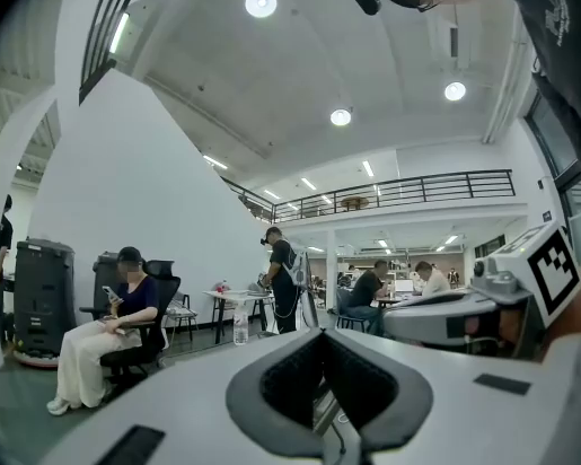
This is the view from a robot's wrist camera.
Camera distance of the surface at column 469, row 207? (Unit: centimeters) 276.2
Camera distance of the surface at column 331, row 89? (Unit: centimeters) 398.3
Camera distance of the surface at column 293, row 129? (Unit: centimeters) 558.5
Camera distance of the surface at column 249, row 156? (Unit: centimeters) 707.5
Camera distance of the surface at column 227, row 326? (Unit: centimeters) 268.4
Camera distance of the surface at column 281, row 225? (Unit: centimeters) 579.4
